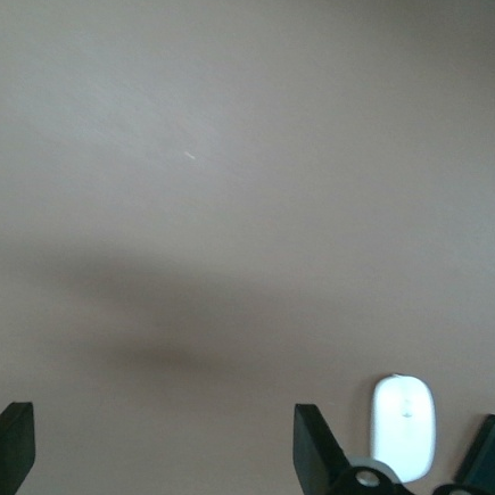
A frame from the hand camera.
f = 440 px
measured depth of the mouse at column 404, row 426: 42.0 cm
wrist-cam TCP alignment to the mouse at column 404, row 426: right by 21.3 cm, down by 13.1 cm
